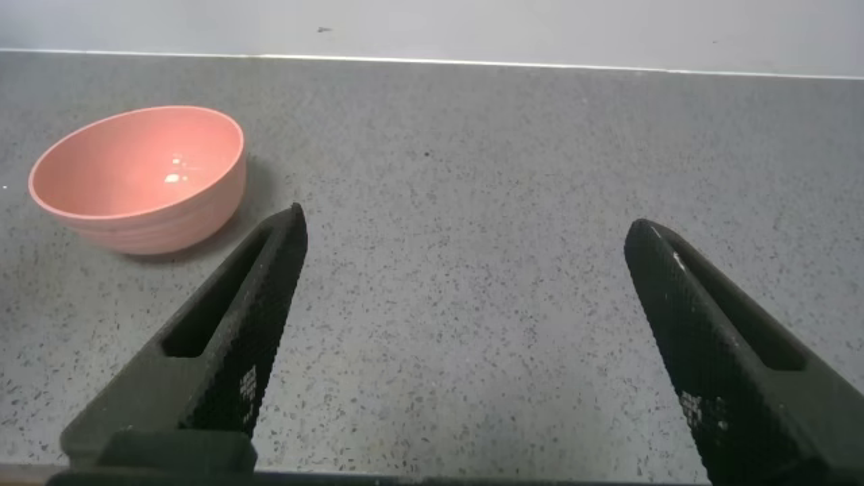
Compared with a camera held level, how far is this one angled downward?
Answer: 45 deg
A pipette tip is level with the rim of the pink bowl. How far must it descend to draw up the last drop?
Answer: 5.9 cm
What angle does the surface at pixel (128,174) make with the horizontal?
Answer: 52 deg
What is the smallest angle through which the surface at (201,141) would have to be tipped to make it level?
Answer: 63 deg
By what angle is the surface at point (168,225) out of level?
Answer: 72 deg
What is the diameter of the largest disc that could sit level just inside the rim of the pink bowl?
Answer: 14.2 cm
